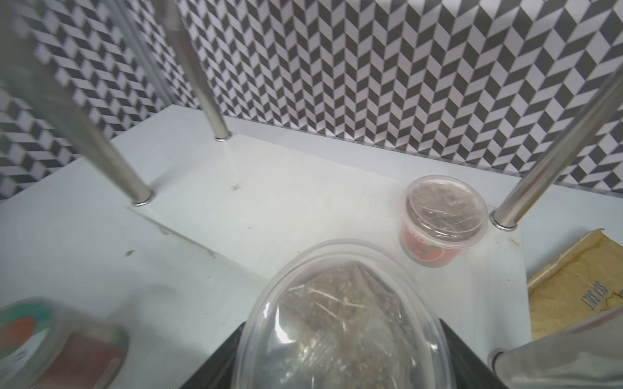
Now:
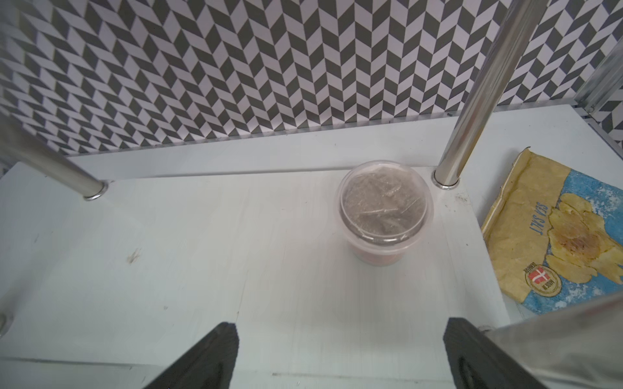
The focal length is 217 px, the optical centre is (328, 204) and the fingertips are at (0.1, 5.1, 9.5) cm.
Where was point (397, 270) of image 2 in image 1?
[437, 275]
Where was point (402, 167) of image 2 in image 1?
[468, 189]
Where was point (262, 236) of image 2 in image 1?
[331, 208]
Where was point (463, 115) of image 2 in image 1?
[535, 167]
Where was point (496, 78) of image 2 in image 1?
[576, 138]
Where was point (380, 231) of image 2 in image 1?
[436, 225]
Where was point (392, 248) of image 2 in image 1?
[441, 241]
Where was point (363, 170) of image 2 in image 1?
[433, 180]
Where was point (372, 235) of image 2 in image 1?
[429, 224]
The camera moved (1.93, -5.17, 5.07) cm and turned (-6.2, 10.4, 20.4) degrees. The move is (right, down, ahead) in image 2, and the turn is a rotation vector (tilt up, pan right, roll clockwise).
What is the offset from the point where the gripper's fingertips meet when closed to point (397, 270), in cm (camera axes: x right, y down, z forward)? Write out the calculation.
Match in image 1: (437, 275)
Lens distortion: small
With the camera's turn undone = (437, 275) rotated by (6.2, -10.4, -20.4) degrees = (402, 214)
Parallax in y = 214 - 270 = -56 px
Pixels from centre = 214 - 204 = 10 px
Depth = (focal length * move down - pixels from centre * move ahead) / parallax = (217 * (-5.17) - 10 * 5.07) / (-56) = (-1121.89 - 50.7) / (-56) = -1172.59 / (-56) = 20.9 cm
Right of the camera ~ 6.6 cm
Down from the camera ~ 5.9 cm
Offset = (right, down, depth) - fingertips = (6.6, 5.9, 20.9) - (0.1, 5.1, 9.5) = (6.5, 0.8, 11.4) cm
Between the fingers? no
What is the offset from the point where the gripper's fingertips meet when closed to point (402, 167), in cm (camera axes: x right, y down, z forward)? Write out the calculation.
Match in image 1: (468, 189)
Lens distortion: small
With the camera's turn undone = (468, 189) rotated by (6.2, -10.4, -20.4) degrees = (404, 130)
Parallax in y = 130 - 167 = -37 px
Pixels from centre = 130 - 204 = -74 px
Depth = (focal length * move down - pixels from centre * move ahead) / parallax = (217 * (-5.17) - (-74) * 5.07) / (-37) = (-1121.89 - (-375.18)) / (-37) = -746.71 / (-37) = 20.2 cm
Right of the camera ~ 6.8 cm
Down from the camera ~ -3.2 cm
Offset = (right, down, depth) - fingertips = (6.8, -3.2, 20.2) - (0.1, 5.1, 9.5) = (6.7, -8.3, 10.7) cm
Between the fingers? no
